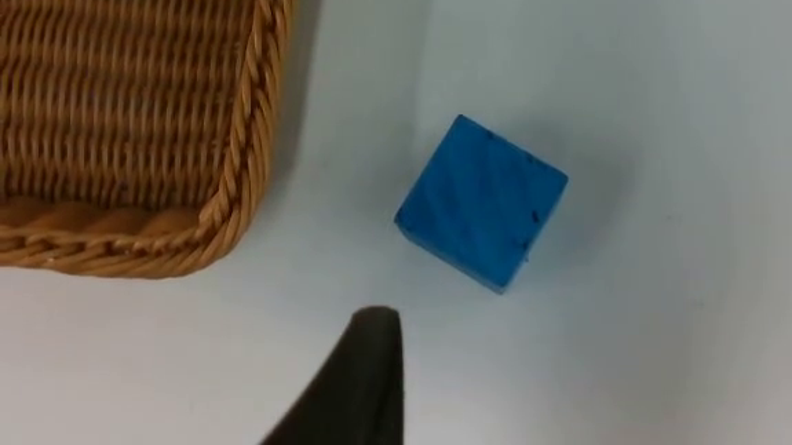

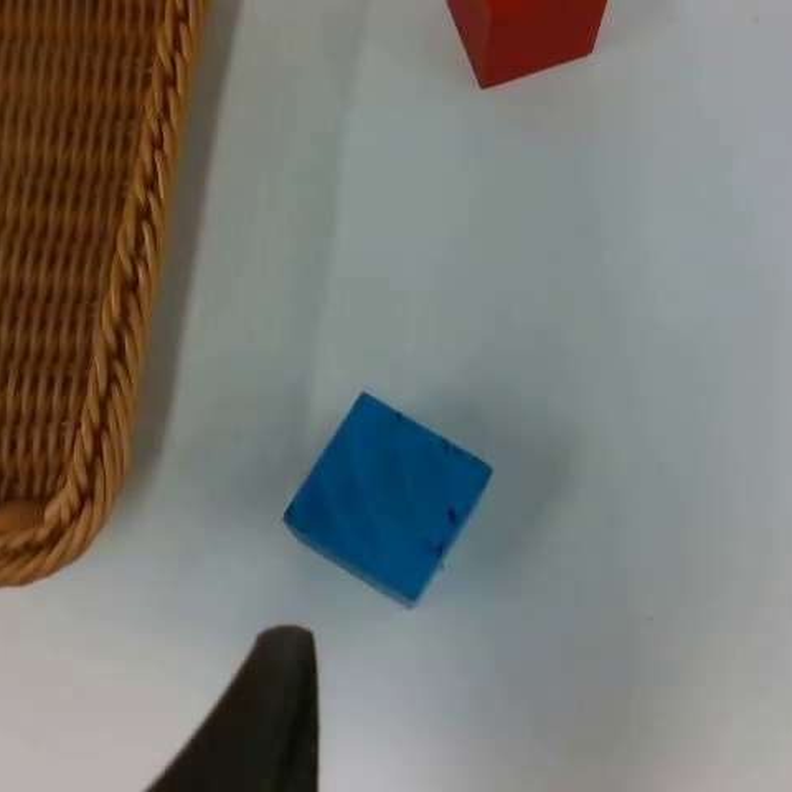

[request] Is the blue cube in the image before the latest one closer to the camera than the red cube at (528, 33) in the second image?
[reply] yes
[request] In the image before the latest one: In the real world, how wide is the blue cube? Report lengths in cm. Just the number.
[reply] 4.9
